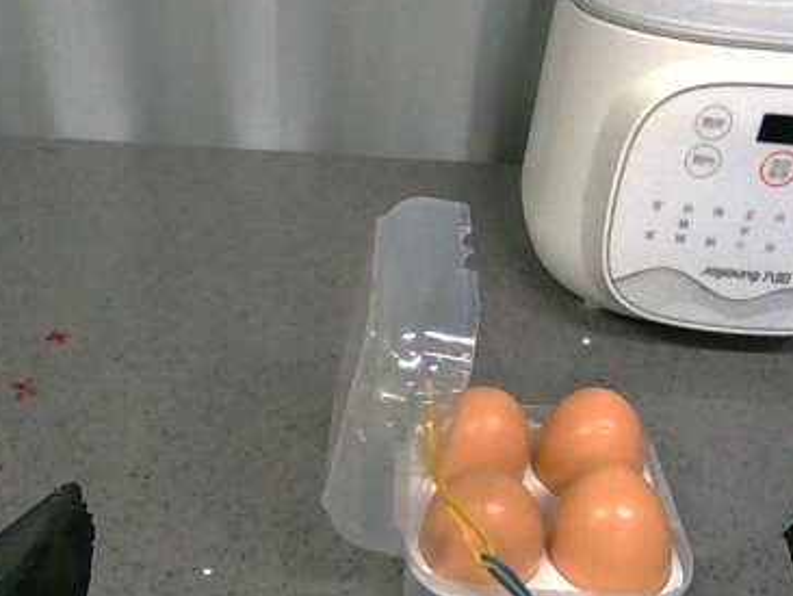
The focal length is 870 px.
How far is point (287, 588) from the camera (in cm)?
32.4
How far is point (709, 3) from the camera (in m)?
0.42
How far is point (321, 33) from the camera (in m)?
0.67
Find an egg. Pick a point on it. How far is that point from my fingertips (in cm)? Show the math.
Where the fingertips would meet: at (441, 517), depth ≈ 10.2 cm
Egg: at (614, 540), depth ≈ 28.3 cm
Ahead = object depth − fingertip depth = 28.3 − 10.2 = 18.1 cm
Right of the fingertips ≈ 7.3 cm
Down from the fingertips ≈ 4.6 cm
Total distance = √(ahead² + right² + down²) = √(18.1² + 7.3² + 4.6²) = 20.1 cm
